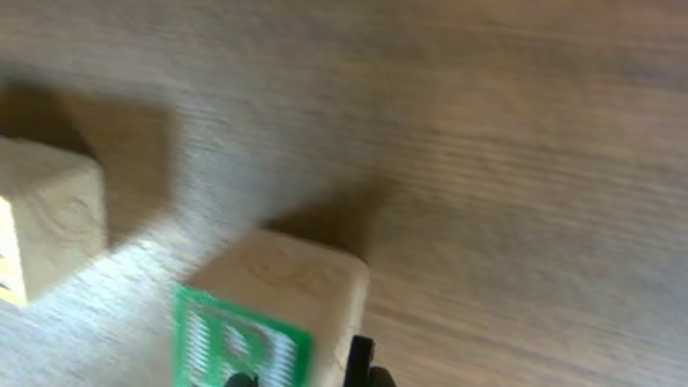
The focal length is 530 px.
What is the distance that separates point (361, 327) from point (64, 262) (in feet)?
0.253

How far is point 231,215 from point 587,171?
0.244 feet

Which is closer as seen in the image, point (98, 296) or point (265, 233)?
point (265, 233)

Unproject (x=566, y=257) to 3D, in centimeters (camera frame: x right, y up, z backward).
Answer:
(4.0, -1.2, -10.2)

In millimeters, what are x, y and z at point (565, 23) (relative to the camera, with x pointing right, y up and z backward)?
(35, 27, -90)

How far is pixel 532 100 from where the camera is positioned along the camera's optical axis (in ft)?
0.312

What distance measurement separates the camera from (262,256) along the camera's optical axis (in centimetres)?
11.2

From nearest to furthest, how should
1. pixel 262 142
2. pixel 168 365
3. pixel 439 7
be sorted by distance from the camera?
pixel 439 7, pixel 262 142, pixel 168 365

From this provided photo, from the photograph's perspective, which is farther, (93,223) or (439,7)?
(93,223)

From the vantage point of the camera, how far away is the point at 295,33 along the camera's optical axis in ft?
0.344

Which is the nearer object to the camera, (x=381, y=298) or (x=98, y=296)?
(x=381, y=298)

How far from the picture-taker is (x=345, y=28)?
3.99 inches

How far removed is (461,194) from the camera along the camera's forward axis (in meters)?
0.105

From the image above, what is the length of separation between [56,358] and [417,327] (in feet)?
0.428

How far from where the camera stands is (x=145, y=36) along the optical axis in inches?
4.57

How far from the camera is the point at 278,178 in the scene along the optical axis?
4.59 inches

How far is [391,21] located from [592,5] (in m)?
0.032

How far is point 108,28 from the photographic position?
11.9 cm

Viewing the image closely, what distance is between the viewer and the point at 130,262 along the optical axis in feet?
0.465

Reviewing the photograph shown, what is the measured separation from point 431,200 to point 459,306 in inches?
0.93

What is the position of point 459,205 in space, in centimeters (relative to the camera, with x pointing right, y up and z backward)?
(2.2, -0.2, -10.5)

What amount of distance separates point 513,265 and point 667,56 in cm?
4.3

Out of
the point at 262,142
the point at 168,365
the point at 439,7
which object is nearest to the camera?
the point at 439,7
